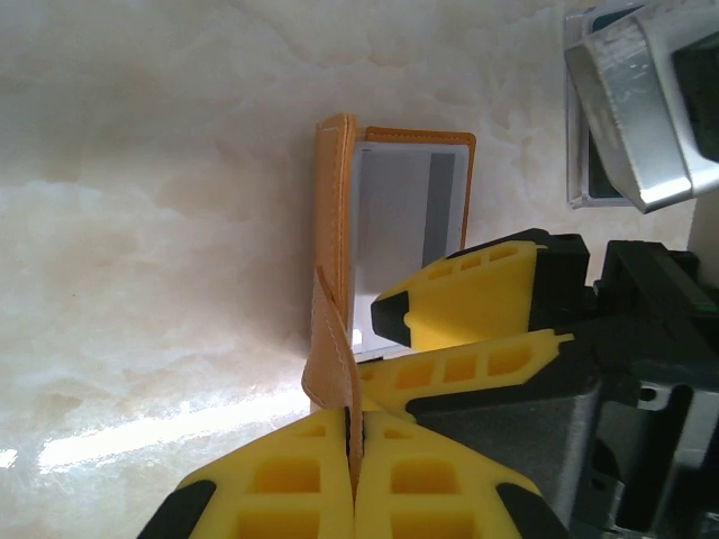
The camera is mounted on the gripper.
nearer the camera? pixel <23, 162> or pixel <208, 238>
Pixel <23, 162>
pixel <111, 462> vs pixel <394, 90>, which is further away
Pixel <394, 90>
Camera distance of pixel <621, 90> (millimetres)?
89 mm
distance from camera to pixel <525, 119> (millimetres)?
232 mm
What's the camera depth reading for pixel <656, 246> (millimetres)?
133 mm
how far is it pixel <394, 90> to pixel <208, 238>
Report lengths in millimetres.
102 mm
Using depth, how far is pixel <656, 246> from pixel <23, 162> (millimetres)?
197 mm
